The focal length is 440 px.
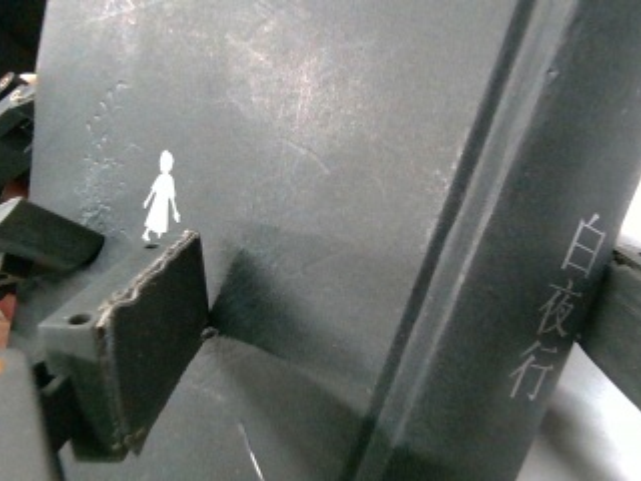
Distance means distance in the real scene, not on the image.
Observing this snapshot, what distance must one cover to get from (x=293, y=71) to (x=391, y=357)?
0.198 feet

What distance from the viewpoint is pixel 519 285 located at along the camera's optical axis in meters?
0.072

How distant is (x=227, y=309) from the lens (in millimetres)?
89

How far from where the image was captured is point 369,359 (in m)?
0.078

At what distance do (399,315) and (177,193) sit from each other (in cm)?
6.5

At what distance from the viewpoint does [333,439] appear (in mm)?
78

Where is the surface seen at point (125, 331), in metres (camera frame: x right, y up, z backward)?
(-0.030, -0.014, -0.069)

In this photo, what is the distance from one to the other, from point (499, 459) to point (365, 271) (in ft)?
0.154

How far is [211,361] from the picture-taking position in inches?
3.66

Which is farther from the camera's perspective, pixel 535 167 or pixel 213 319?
pixel 213 319

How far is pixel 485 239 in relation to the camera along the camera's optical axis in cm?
6.8

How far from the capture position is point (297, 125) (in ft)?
0.294

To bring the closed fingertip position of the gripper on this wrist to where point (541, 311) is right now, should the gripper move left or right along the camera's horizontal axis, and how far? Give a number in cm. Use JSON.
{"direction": "right", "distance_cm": 2.2}

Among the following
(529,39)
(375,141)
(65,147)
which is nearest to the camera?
(529,39)

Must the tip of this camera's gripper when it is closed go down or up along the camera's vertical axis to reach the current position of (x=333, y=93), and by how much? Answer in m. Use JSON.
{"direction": "up", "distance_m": 0.035}

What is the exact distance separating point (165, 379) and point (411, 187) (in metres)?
0.056

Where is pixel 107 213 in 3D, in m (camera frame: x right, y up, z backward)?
(-0.058, 0.007, -0.124)

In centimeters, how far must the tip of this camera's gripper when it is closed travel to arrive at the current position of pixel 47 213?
8.9

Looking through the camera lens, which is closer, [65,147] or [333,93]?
[333,93]

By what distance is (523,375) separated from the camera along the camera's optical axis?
0.079 m

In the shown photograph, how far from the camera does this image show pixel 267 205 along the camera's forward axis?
94 mm

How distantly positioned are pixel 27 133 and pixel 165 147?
0.077m

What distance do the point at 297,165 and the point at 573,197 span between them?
5.2 centimetres

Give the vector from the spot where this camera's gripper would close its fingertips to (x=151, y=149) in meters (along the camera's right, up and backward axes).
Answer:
(-0.061, 0.030, -0.005)

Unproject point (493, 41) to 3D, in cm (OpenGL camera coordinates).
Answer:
(2.5, 2.9, -6.1)

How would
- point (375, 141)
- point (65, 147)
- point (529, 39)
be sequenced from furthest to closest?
point (65, 147), point (375, 141), point (529, 39)

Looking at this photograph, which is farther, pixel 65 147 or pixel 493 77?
pixel 65 147
